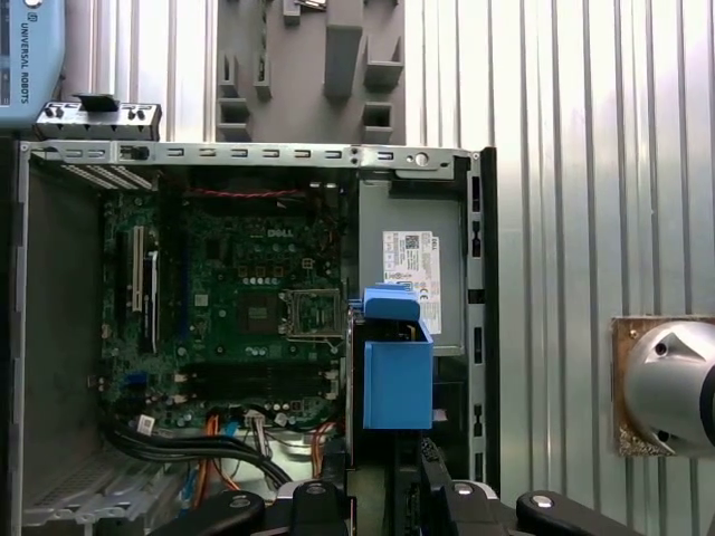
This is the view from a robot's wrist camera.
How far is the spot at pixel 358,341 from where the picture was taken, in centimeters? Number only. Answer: 13.8
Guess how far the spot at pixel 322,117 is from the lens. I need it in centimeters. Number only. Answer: 48.2
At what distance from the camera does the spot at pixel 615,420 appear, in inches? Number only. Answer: 19.6
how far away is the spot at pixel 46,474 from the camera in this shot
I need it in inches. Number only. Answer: 13.8
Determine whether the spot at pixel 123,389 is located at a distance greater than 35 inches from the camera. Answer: no
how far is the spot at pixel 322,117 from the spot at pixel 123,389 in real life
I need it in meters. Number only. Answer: 0.349
